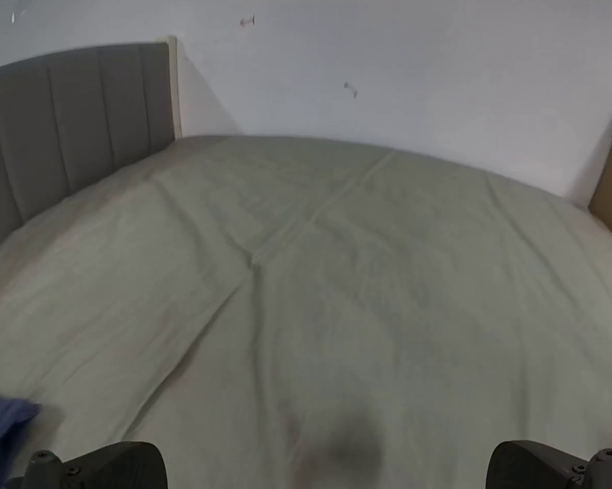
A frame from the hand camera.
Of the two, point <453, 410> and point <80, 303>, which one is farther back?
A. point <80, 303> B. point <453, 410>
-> A
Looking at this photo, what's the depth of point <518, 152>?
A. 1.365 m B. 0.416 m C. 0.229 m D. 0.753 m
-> D
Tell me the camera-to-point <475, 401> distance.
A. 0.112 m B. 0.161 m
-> B
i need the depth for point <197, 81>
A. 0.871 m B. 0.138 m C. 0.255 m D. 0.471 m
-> A
